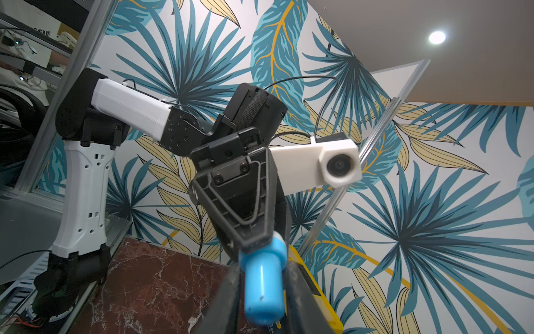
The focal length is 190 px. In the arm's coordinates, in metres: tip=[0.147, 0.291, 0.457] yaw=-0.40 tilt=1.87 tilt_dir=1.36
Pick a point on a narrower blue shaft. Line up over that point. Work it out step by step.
Narrower blue shaft: at (261, 283)
Spot straight below the gripper: (263, 271)
Offset right in the picture ≈ -0.004 m
Offset up in the picture ≈ -0.015 m
Picture right, in the arm's axes = (cos(yaw), sin(yaw)) = (cos(-0.40), sin(-0.40)) = (0.921, -0.389)
Picture up, in the arm's axes = (-sin(yaw), cos(yaw)) = (0.389, 0.921)
Move = offset right × picture right + offset up × picture up = -0.004 × (0.921, -0.389) + (-0.015) × (0.389, 0.921) = (-0.010, -0.012) m
Target = tip + move = (0.147, 0.291) + (-0.010, -0.012) = (0.137, 0.279) m
Length of the move = √((-0.010)² + (-0.012)²) = 0.016 m
Lined up before the move (within 0.02 m)? 0.016 < 0.02, so yes
